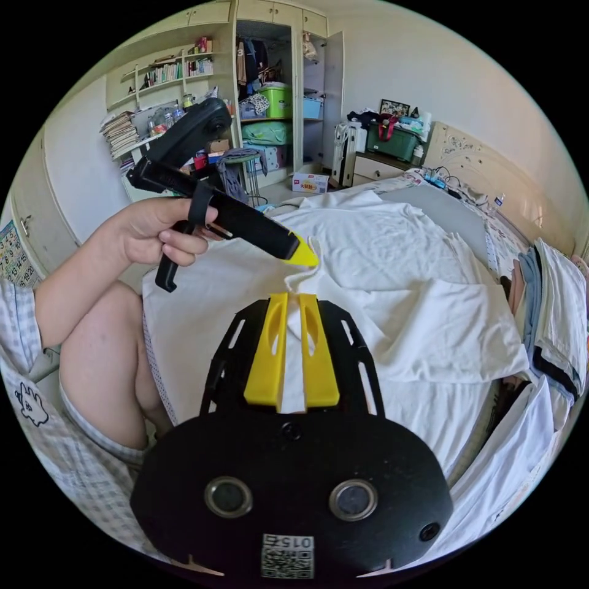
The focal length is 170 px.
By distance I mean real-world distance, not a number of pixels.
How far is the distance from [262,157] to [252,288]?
200.1cm

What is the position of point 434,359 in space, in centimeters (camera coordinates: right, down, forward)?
(24.1, 10.1, 24.4)

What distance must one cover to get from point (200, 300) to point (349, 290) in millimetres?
291

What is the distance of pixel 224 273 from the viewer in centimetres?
36.2

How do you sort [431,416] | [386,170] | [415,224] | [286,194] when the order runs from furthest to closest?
[286,194] → [386,170] → [415,224] → [431,416]

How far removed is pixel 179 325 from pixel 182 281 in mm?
117

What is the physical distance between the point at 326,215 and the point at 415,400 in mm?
557

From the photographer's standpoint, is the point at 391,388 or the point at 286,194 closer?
the point at 391,388

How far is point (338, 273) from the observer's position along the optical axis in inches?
14.28

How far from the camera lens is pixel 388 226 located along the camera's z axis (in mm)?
509

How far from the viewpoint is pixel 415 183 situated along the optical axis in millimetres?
1043

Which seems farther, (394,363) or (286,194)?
(286,194)

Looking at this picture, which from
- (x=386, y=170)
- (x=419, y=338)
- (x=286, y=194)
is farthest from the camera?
(x=286, y=194)

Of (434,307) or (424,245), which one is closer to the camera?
(434,307)

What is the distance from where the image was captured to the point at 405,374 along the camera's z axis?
0.771 ft

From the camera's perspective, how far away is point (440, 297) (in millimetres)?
322

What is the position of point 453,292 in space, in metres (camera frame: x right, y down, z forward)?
(0.384, -0.023, 0.331)

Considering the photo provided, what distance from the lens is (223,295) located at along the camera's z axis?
32.4cm

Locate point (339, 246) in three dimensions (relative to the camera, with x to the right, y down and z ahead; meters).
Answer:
(0.108, -0.141, 0.426)

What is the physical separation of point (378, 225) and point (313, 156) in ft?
10.33

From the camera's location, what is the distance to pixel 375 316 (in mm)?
299

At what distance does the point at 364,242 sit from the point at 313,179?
2.06 meters

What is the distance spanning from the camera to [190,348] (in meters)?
0.26
